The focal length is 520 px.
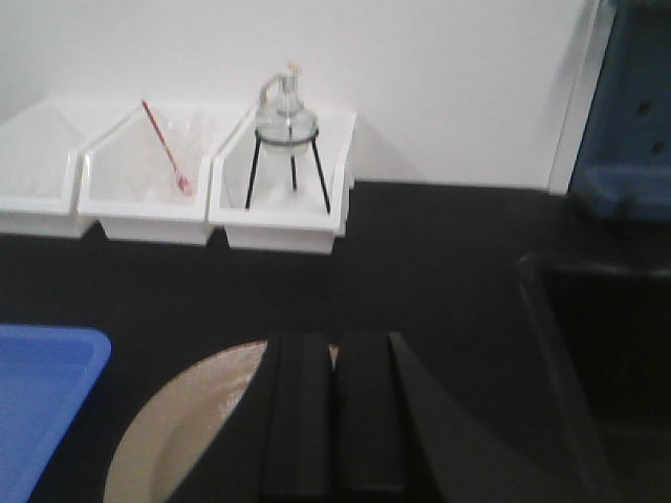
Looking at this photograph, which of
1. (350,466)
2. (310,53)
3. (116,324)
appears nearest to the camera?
(350,466)

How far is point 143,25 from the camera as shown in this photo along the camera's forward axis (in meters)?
0.725

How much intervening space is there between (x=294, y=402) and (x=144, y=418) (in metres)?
0.347

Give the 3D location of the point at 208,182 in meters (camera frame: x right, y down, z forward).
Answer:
(-0.149, -0.061, 0.616)

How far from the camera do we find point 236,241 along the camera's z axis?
0.655 m

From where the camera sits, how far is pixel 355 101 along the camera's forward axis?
0.755m

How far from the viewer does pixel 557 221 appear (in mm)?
710

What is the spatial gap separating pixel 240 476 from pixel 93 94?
833 millimetres

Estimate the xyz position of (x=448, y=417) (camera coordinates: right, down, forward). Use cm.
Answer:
(1.9, 3.0, 8.6)

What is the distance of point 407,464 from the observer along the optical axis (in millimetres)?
82

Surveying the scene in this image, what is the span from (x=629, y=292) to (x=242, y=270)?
447 millimetres

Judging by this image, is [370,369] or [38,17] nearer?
[370,369]

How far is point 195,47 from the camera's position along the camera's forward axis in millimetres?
735

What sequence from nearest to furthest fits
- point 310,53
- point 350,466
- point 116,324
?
point 350,466, point 116,324, point 310,53

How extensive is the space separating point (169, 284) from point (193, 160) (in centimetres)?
24.1

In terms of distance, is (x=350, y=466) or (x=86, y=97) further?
(x=86, y=97)

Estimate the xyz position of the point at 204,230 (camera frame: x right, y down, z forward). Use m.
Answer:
(-0.161, -0.005, 0.652)

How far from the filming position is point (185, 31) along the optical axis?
72.4 centimetres

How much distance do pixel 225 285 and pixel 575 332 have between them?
1.327 feet

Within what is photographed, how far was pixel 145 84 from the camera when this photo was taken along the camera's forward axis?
77.2cm

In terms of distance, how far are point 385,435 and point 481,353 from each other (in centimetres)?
45.6

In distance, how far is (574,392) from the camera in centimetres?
47.5

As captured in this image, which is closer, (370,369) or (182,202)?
(370,369)
